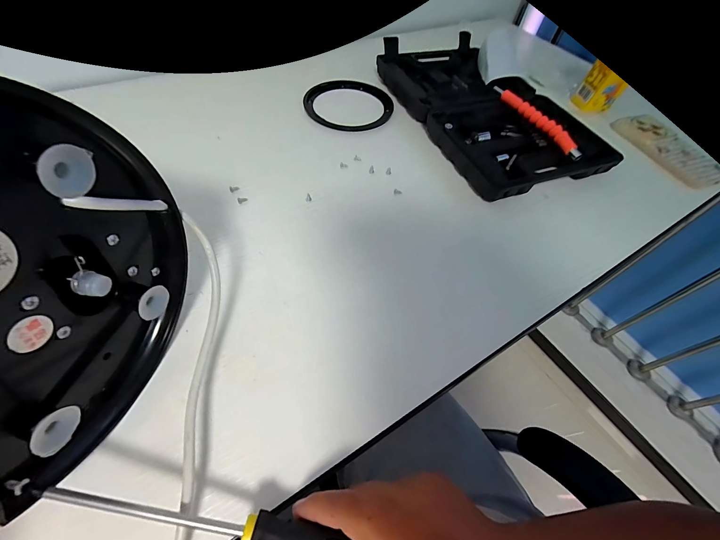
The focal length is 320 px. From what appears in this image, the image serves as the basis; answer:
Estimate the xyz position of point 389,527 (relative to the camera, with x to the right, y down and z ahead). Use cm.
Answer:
(1.6, 13.4, 16.6)

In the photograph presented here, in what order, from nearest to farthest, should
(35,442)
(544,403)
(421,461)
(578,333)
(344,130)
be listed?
(35,442)
(421,461)
(344,130)
(578,333)
(544,403)

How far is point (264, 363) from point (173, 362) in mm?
71

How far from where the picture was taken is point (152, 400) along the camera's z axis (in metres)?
0.236

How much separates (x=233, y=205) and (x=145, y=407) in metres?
0.211

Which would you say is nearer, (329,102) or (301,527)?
(301,527)

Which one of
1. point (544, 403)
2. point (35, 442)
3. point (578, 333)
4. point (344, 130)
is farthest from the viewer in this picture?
point (544, 403)

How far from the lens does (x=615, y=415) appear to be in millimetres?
1032

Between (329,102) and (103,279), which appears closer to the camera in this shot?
(103,279)

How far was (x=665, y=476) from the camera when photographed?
0.974 metres

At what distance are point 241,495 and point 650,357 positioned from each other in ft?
4.043

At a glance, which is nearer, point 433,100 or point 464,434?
point 464,434

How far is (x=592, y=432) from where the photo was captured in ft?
3.579

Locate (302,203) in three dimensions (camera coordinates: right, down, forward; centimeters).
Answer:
(-6.5, -7.5, 35.9)

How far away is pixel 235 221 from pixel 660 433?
4.312 ft

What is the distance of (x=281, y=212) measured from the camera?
35.1 cm

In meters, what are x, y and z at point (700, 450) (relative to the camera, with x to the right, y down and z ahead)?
(0.952, 0.504, 0.888)

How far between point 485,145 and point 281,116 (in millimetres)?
290

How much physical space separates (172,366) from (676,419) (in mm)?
1311

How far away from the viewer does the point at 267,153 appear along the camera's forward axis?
40.6 centimetres

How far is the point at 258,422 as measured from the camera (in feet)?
0.762

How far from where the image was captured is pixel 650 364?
0.956m

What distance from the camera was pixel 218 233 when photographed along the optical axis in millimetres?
327
